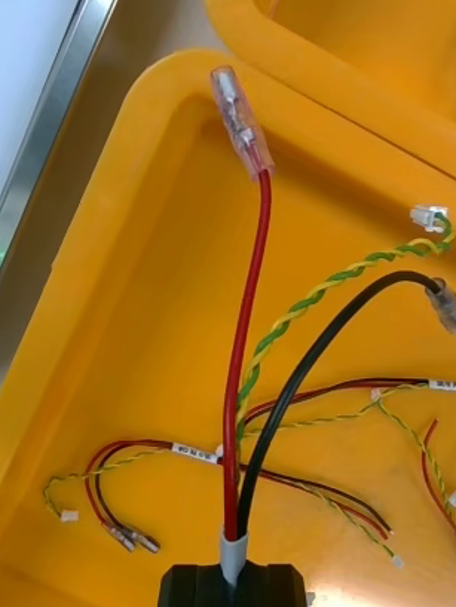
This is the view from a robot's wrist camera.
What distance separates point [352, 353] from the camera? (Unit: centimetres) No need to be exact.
28 cm
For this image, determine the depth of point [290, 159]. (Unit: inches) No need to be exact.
10 in
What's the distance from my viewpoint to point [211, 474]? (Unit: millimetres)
302 mm
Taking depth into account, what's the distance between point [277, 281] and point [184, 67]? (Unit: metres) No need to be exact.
0.11 m
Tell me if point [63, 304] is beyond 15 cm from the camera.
Yes
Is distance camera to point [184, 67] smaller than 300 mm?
Yes
